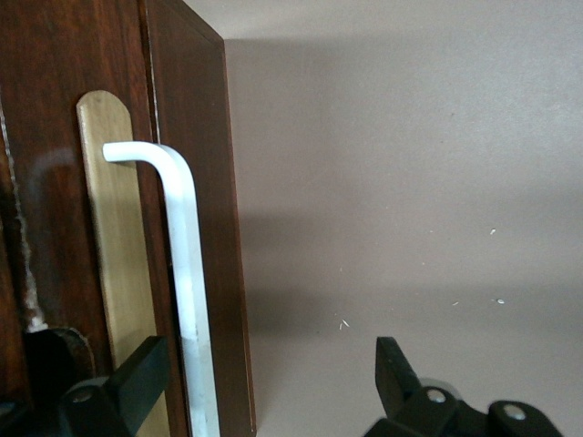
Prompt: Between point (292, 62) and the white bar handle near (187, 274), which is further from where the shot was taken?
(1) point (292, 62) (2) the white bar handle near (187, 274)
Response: 1

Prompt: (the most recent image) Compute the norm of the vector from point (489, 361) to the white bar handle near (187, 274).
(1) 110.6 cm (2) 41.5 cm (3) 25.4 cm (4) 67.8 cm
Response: 3

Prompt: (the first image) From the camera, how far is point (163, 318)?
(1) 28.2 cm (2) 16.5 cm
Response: 2

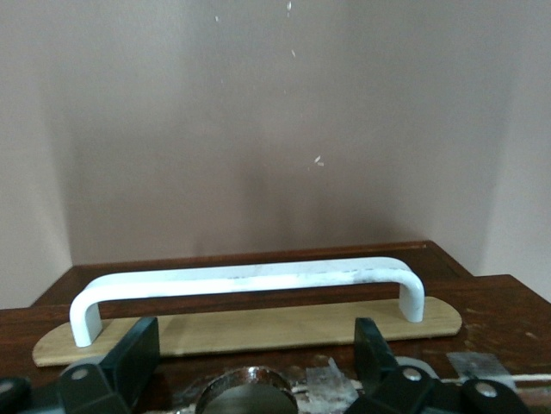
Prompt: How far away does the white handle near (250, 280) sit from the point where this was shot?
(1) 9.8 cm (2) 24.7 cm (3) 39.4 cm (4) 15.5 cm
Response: 4

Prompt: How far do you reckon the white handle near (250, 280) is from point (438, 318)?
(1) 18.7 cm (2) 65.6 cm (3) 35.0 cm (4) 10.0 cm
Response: 4

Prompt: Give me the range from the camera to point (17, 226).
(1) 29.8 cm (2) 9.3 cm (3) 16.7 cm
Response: 1

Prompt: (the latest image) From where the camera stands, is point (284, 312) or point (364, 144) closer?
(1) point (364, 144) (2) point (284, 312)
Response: 2

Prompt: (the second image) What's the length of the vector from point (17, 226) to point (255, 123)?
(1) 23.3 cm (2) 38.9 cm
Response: 1

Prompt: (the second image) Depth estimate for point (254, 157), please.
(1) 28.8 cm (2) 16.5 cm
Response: 1

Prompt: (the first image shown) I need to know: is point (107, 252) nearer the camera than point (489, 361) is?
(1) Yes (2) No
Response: 1

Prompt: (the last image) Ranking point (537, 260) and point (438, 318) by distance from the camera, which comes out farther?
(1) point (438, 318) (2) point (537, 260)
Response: 2

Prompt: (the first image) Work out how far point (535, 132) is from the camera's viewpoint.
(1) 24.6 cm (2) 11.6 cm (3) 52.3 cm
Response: 1

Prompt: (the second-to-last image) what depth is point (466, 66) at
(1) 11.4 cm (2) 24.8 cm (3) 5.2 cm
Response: 2

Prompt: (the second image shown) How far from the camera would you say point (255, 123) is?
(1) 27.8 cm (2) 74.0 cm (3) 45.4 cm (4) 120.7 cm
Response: 1

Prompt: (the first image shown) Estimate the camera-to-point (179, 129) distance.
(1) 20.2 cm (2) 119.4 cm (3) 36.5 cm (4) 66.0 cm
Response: 1

